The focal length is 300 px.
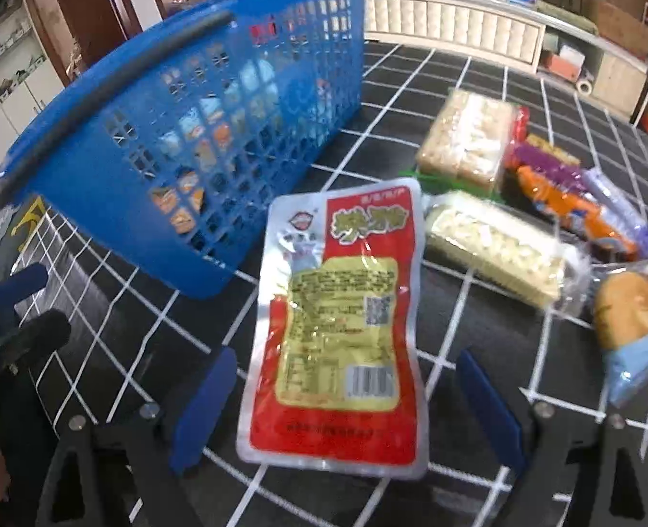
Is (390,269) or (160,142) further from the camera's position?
(390,269)

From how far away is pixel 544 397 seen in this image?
10.0 centimetres

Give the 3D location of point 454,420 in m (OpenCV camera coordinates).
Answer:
(0.056, 0.069, 0.107)

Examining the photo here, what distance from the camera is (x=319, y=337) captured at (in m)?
0.13

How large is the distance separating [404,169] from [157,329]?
0.616 ft

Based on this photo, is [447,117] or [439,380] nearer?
[439,380]

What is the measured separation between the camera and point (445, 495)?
0.291 ft

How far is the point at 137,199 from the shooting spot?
9.3cm

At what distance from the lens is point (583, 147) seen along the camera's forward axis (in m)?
0.18

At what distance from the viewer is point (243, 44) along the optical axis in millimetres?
94

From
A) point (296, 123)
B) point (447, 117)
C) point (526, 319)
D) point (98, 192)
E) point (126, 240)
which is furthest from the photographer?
point (447, 117)

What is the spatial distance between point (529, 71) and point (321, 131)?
1474 millimetres

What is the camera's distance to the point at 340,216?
0.504 ft

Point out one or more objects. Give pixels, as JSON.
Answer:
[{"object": "blue-wrapped bread pack", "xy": [638, 319]}, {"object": "blue mesh basket", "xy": [85, 143]}]

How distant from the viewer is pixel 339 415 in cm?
11.1

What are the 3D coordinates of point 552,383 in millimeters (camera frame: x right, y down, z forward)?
(110, 59, 102)

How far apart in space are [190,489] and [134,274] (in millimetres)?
146

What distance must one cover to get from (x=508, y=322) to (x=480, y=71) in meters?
0.31
